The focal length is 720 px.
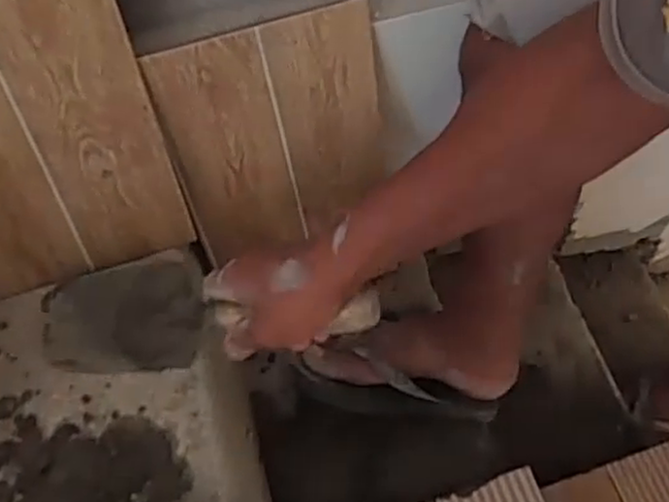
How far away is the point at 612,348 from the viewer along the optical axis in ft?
4.262

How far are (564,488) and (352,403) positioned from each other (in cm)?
35.8

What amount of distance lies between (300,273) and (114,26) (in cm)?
23.7

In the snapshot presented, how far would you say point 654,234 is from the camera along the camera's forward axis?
132.5cm

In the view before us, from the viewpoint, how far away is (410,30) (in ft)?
2.082

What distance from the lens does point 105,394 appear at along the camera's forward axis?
2.151 ft

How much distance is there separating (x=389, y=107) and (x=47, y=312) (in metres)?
0.367

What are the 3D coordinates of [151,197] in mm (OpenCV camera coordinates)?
(-164, -52, 654)

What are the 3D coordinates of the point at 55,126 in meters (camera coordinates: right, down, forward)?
(-0.226, -0.104, 0.582)

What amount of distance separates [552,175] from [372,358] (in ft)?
1.242

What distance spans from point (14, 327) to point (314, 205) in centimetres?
30.8

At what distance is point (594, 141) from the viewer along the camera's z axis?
1.394ft

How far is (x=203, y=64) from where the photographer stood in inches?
23.02

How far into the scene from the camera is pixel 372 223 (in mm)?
502

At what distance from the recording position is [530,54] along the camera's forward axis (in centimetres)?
44.0

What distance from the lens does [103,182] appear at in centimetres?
62.9

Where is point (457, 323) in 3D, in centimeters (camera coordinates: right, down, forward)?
(13.3, 7.2, 80.2)
